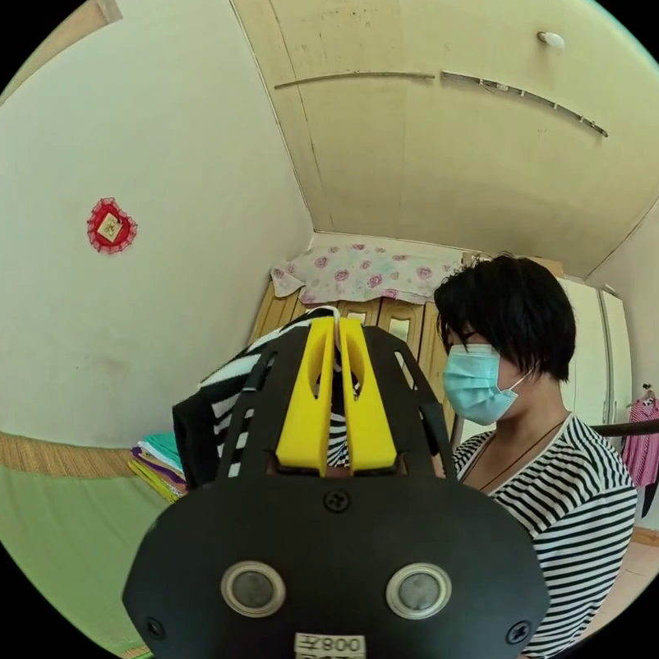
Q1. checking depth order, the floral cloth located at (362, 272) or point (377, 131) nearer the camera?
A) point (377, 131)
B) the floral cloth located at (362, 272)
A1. A)

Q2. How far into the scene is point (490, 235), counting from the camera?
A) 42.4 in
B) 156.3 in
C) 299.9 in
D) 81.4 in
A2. D)

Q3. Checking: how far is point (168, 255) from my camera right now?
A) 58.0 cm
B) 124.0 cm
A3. B)

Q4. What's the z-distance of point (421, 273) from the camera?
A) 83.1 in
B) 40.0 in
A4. A)

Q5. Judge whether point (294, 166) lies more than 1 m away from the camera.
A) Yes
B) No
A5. A)

